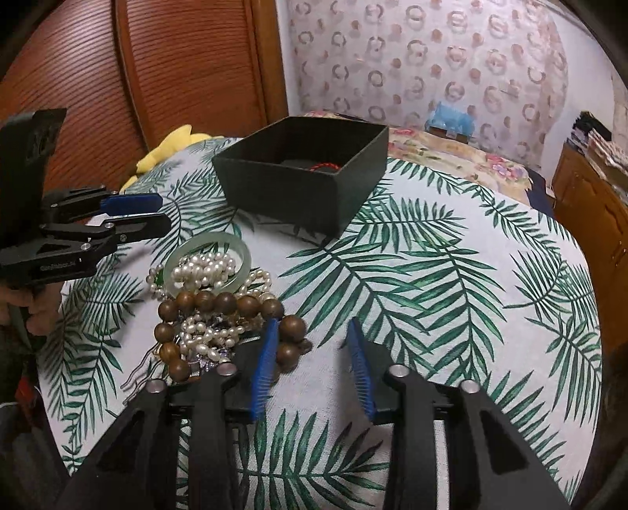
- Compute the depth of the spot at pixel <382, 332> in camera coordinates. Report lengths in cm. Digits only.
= 13.5
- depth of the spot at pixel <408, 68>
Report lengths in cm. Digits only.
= 128.3
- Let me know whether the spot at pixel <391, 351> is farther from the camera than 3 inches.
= yes
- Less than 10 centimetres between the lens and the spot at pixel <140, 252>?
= no
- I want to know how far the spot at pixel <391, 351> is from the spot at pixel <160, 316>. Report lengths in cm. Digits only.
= 14.0
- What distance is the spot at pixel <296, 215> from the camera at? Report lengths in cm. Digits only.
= 19.2
